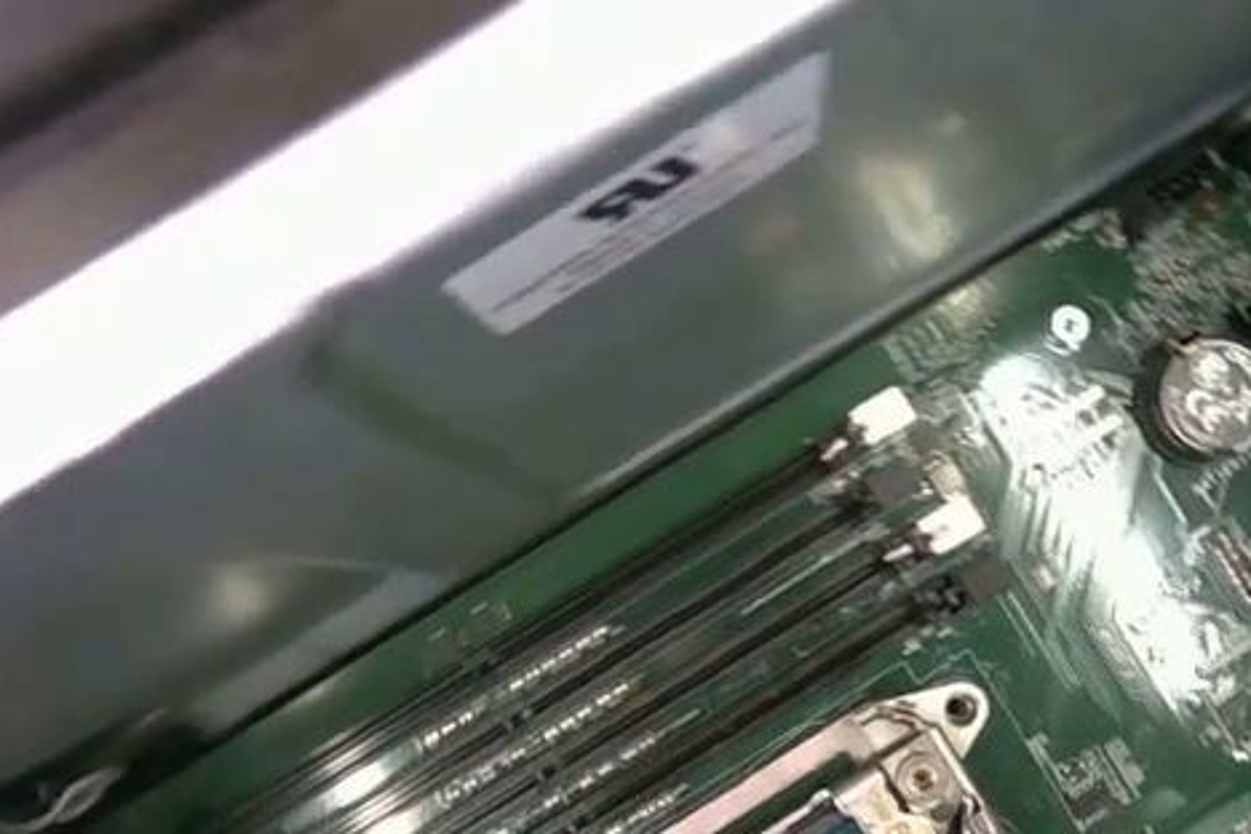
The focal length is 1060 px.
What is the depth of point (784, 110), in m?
0.077
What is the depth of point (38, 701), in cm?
12.0
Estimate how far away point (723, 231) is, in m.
0.095
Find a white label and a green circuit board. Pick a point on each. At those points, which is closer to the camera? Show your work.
White label: at (674, 183), depth ≈ 7.8 cm
Green circuit board: at (1198, 621), depth ≈ 18.7 cm
Comparison: 7.8 < 18.7
Answer: white label
